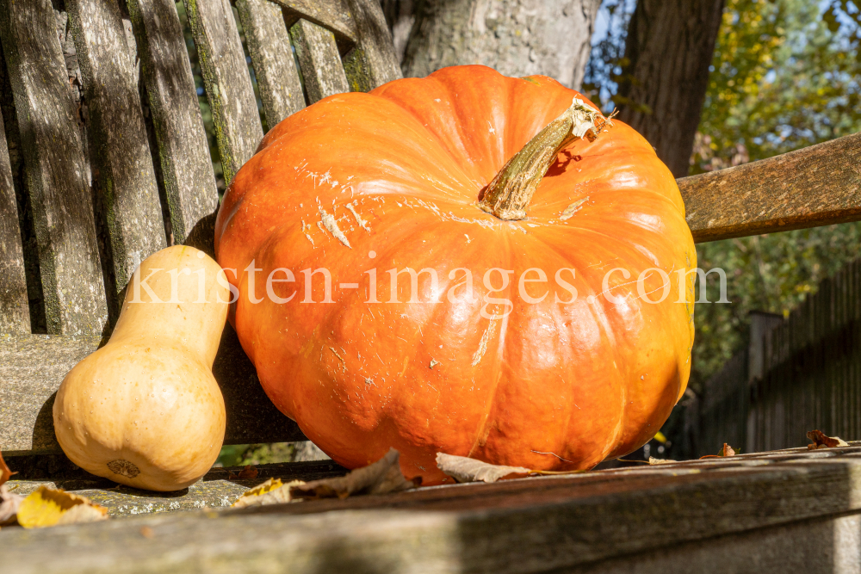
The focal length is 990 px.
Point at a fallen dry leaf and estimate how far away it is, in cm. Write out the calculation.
Location: (361, 481)
Edge pixels: (290, 493), (418, 478)
Size in the image = √((418 - 290)² + (493 - 478)²) = 129 px
Actual size ≈ 9.5 cm
Depth = focal length · actual size / size in the image = 990 · 9.5 / 129 = 72.9 cm
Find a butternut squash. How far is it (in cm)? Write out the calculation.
Location: (151, 379)
Edge pixels: (119, 481), (195, 249)
Size in the image = √((195 - 119)² + (481 - 249)²) = 244 px
Actual size ≈ 21.3 cm
Depth = focal length · actual size / size in the image = 990 · 21.3 / 244 = 86.4 cm
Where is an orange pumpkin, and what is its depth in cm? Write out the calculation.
Location: (440, 225)
Edge pixels: (219, 221), (691, 331)
Size in the image = √((691 - 219)² + (331 - 221)²) = 485 px
Actual size ≈ 46.8 cm
Depth = focal length · actual size / size in the image = 990 · 46.8 / 485 = 95.5 cm
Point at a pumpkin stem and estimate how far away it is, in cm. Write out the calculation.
Location: (537, 162)
Edge pixels: (487, 212), (589, 107)
Size in the image = √((589 - 487)² + (212 - 107)²) = 146 px
Actual size ≈ 15.0 cm
Depth = focal length · actual size / size in the image = 990 · 15.0 / 146 = 101.7 cm
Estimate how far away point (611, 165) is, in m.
1.075
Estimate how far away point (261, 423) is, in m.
1.075
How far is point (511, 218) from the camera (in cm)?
101.9
